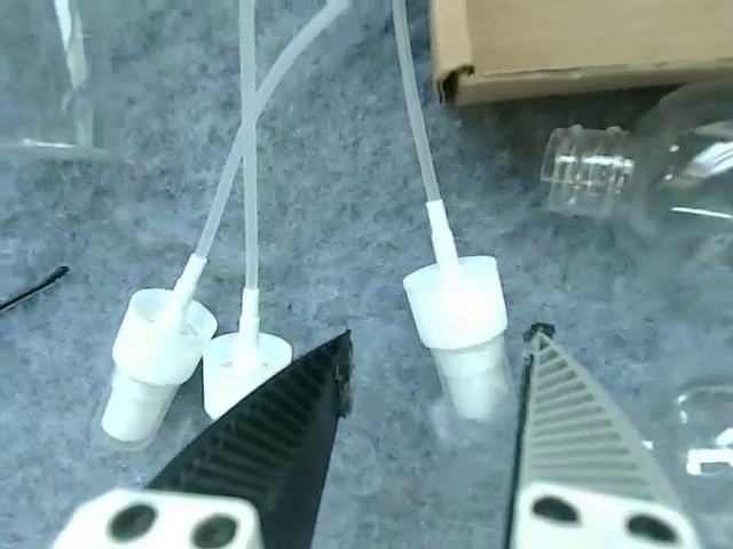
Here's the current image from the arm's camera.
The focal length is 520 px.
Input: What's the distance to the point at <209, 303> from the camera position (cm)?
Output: 14.5
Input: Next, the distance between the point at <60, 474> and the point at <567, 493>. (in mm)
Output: 159
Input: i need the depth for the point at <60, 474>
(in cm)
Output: 16.6
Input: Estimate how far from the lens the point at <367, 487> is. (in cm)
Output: 15.2
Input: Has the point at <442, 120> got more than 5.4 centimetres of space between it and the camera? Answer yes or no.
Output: Yes.
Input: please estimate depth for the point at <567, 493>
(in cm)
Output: 7.6
